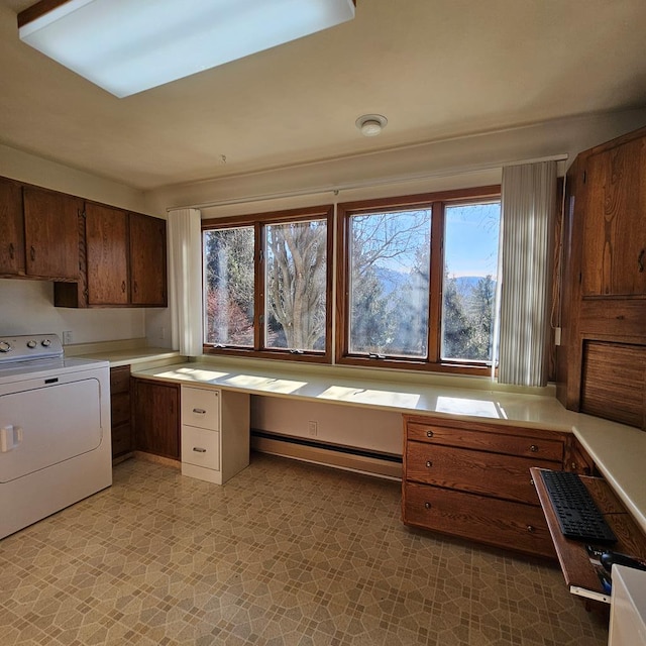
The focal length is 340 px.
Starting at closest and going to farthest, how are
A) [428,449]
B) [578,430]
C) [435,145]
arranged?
[578,430] → [428,449] → [435,145]

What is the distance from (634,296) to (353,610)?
1.98m

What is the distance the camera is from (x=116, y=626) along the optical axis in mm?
1478

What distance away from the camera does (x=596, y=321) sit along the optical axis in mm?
1785

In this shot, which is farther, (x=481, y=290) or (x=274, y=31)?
(x=481, y=290)

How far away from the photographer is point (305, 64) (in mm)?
1637

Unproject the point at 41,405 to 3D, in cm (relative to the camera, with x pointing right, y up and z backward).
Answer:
(-182, -53, -220)

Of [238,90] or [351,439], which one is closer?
[238,90]

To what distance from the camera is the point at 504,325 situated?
2.25m

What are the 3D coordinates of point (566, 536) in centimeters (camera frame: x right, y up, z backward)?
(77, -67, -107)

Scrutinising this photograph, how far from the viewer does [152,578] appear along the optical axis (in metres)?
1.73

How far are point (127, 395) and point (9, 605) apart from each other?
1.57 metres

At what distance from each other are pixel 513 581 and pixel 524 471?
0.54 meters

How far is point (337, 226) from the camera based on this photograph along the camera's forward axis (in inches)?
112

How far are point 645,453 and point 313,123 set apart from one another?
2.44 meters

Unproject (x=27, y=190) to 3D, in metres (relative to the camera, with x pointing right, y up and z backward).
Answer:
(-2.14, 0.96, -2.46)

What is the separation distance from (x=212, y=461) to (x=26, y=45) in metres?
2.65

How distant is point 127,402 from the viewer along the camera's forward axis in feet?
9.76

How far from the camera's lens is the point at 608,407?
175 cm

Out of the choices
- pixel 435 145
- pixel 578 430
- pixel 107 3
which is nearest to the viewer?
pixel 107 3

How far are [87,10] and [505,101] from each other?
2.04 metres

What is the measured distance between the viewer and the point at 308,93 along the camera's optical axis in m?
1.88
